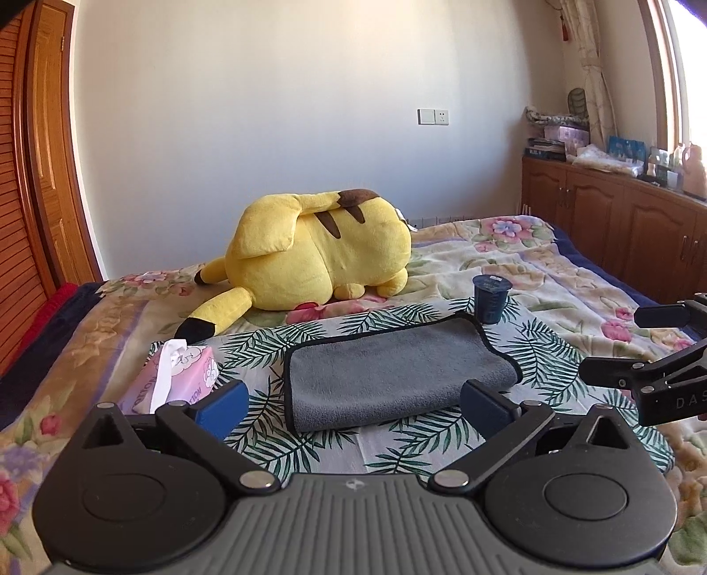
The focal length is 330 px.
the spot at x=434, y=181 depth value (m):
1.59
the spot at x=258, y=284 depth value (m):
0.58
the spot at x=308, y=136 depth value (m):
1.38
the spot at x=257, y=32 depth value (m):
1.08
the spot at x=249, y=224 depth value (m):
0.55
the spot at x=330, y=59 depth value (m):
1.22
